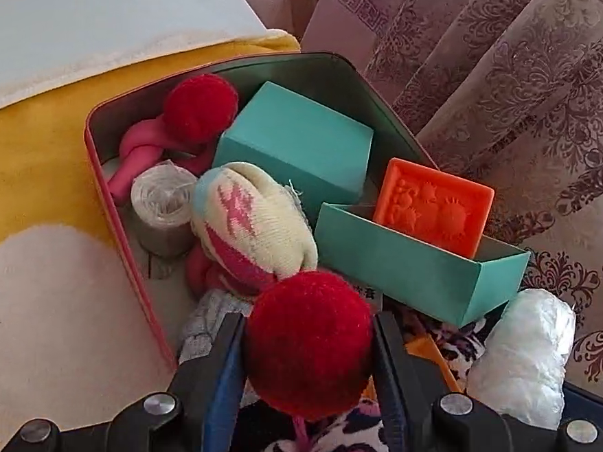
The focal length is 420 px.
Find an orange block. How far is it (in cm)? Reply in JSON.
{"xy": [434, 205], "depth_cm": 19.4}
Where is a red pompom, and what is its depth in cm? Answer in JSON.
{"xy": [308, 342], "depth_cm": 10.4}
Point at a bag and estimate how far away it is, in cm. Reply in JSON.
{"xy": [523, 357], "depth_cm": 13.3}
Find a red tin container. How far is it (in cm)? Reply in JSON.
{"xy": [116, 218], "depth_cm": 17.8}
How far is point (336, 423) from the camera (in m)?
0.15
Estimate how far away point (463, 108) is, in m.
0.34
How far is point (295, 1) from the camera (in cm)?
140.9
